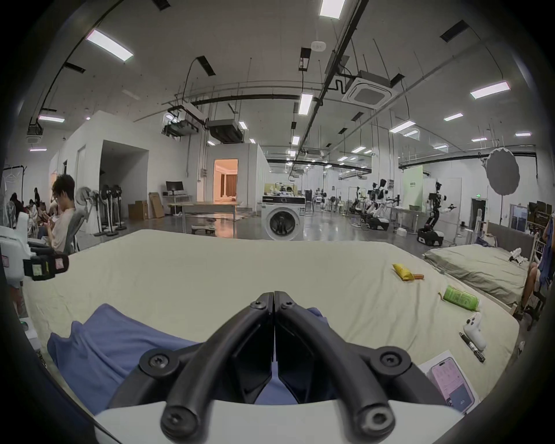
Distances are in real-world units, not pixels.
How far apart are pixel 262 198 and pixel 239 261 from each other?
154.0 cm

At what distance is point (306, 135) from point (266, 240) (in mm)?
7224

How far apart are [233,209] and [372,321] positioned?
2.037 m

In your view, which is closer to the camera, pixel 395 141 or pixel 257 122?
pixel 395 141

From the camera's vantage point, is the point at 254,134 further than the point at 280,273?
Yes

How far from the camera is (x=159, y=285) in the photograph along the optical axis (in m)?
0.444

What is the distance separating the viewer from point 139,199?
13.967ft

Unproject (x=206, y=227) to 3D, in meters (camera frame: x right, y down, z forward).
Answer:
(-1.476, 0.095, 3.225)

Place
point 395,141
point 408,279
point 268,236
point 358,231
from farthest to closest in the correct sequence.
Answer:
point 395,141 → point 358,231 → point 268,236 → point 408,279

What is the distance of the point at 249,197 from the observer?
703.4cm

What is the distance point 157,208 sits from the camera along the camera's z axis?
4.629m

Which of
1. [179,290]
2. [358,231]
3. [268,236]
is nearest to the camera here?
[179,290]

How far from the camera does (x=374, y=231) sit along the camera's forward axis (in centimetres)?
428.6

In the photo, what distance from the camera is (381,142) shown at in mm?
5735

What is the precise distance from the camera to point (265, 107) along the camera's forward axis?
6.879 m

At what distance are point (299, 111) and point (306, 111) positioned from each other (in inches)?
8.90

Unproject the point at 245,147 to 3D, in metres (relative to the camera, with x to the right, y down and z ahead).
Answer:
(-1.403, -3.318, 6.685)

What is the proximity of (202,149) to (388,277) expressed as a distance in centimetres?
750.7

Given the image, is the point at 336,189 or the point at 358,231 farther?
the point at 336,189

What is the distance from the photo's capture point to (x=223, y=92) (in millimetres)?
5175

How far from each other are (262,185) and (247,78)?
4.982m

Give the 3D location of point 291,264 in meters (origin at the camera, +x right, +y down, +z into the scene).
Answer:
(0.063, 0.186, 0.718)

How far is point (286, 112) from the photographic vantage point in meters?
7.363
